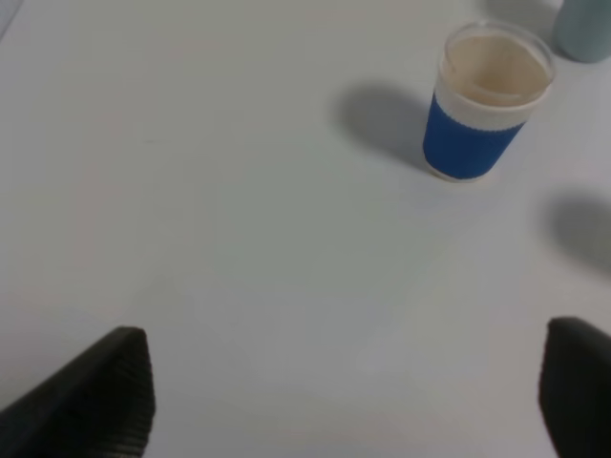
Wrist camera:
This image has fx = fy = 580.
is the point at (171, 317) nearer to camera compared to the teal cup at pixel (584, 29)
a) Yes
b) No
a) Yes
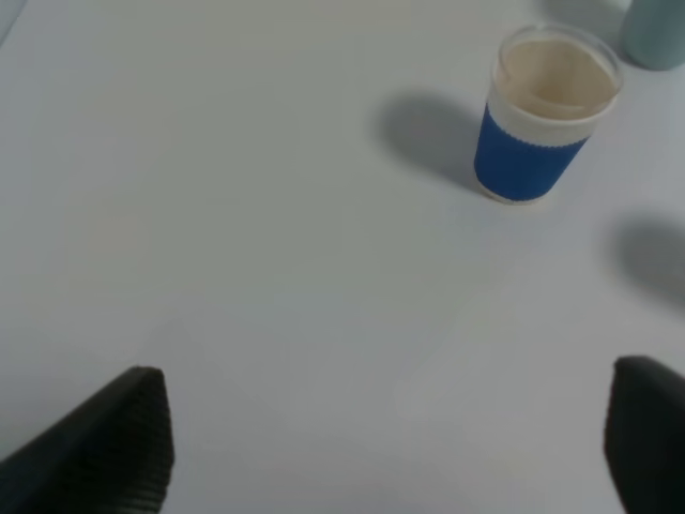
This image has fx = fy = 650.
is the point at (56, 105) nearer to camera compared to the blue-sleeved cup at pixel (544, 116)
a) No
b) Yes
a) No
